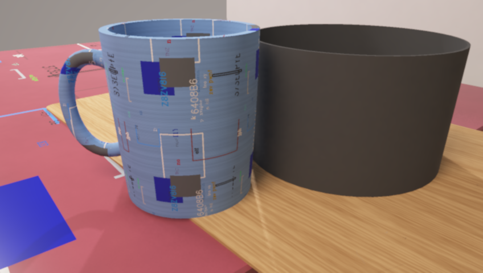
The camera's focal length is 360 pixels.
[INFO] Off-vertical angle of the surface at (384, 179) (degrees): 0 deg
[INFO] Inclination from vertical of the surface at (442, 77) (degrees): 0 deg
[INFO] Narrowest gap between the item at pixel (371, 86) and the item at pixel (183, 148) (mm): 9 millimetres
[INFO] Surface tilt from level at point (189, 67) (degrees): 89 deg
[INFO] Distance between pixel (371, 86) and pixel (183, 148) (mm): 116 millimetres
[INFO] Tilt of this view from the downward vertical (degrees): 66 deg
